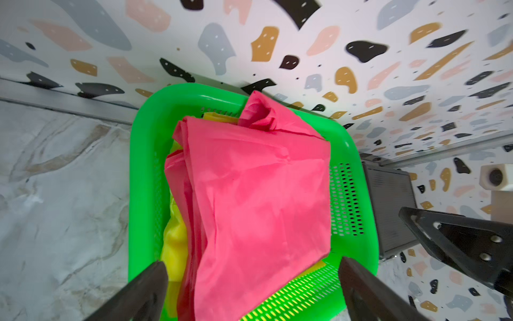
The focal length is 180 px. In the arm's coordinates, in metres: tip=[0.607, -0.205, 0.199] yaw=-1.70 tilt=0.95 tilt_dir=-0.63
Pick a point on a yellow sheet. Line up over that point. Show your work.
Yellow sheet: pixel (173, 238)
Spot straight below the gripper: (205, 253)
Gap right in the image ≈ -0.017 m
Gap up in the image ≈ 0.010 m
Image right, in the arm's axes = (cos(yaw), sin(yaw)) = (cos(-1.70), sin(-1.70)) = (-0.129, -0.992)
Image up, in the arm's axes = (-sin(yaw), cos(yaw)) = (0.992, -0.129)
Move = gap right * image right + gap up * image up = -0.017 * (-0.129, -0.992) + 0.010 * (0.992, -0.129) = (0.012, 0.016) m
New position = tip + move = (0.607, -0.205) + (0.012, 0.016) = (0.619, -0.189) m
Length of the move = sqrt(0.012^2 + 0.016^2) = 0.02000 m
Lined up to begin with (within 0.02 m)? 0.02000 >= 0.02, so no
